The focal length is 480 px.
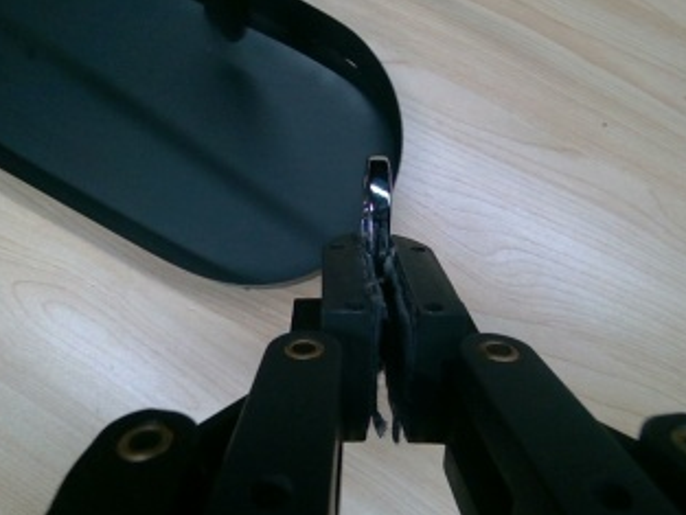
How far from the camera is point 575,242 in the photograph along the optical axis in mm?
267

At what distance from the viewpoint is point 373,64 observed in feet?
0.831

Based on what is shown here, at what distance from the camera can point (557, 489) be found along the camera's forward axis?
0.049 meters

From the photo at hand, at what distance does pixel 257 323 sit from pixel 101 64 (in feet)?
0.584

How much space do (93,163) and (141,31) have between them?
8.4cm

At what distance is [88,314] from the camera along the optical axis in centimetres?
25.8

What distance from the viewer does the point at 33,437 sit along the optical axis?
0.248 metres

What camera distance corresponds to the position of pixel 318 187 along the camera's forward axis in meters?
0.268

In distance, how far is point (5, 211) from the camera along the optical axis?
0.873 ft

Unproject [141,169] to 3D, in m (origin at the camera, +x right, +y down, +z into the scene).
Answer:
(-0.115, -0.050, 0.268)

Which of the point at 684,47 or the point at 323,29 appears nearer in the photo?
the point at 323,29

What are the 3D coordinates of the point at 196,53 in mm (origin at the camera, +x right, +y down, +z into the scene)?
(-86, -120, 277)

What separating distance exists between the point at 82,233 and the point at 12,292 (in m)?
0.050

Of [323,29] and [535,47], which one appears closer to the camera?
[323,29]

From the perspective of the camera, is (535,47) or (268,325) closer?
(268,325)

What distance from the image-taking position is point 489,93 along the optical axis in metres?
0.280

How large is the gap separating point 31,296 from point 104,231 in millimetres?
53

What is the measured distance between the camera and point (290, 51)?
27.8 centimetres

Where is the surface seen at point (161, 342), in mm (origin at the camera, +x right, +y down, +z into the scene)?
(-99, 46, 256)

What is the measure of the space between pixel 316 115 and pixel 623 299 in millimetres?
199

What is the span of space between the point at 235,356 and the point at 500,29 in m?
0.245
